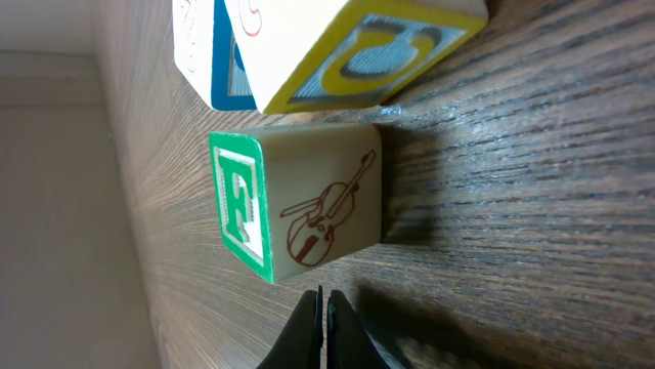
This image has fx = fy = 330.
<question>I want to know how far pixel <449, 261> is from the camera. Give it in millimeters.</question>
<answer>Pixel <449, 261> has a depth from the camera of 67 millimeters.</answer>
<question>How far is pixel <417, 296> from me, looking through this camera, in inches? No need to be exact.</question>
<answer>Pixel <417, 296> appears at a camera distance of 3 inches.</answer>
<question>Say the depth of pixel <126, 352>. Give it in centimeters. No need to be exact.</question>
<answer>Seen from the camera, pixel <126, 352> lies at a depth of 71 centimeters.</answer>
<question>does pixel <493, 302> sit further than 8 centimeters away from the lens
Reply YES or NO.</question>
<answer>NO</answer>
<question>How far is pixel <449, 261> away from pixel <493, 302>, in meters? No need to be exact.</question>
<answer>The distance of pixel <449, 261> from pixel <493, 302> is about 0.01 meters.</answer>
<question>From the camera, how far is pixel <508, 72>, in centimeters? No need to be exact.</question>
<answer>The depth of pixel <508, 72> is 5 centimeters.</answer>
